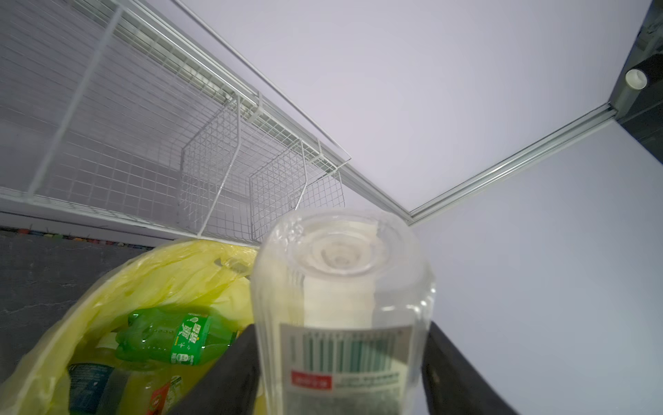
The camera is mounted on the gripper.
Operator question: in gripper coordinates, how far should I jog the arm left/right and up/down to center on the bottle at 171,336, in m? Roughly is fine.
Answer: Left by 0.22 metres and down by 0.20 metres
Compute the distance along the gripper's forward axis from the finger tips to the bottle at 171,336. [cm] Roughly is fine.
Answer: 15 centimetres
